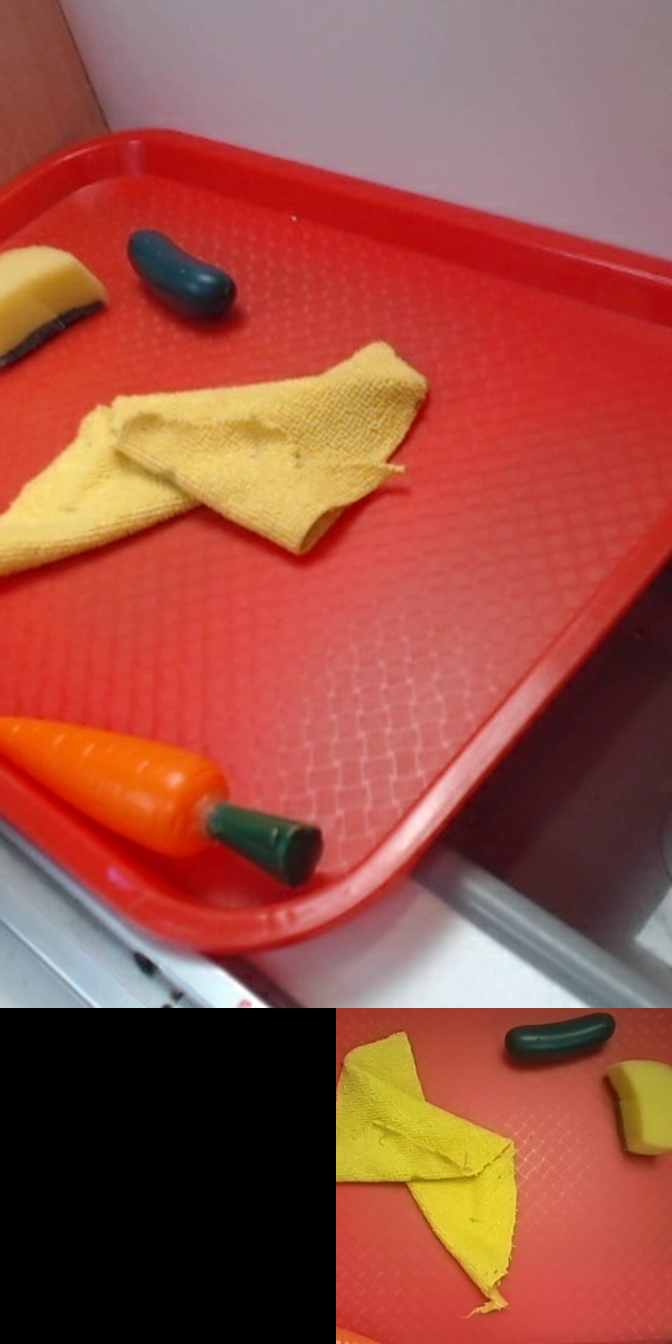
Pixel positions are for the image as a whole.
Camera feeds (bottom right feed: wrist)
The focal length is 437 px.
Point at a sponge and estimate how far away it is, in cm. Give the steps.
Pixel: (652, 1104)
Opposite edges: (647, 1061), (647, 1155)
Size in pixels = 1155 − 1061 = 94 px
Real size ≈ 5.8 cm
Distance from the camera = focal length × real size / size in pixels = 437 × 5.8 / 94 = 27.0 cm
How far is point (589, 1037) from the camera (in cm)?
27.6
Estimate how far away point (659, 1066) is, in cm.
26.3
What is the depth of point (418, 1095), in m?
0.283
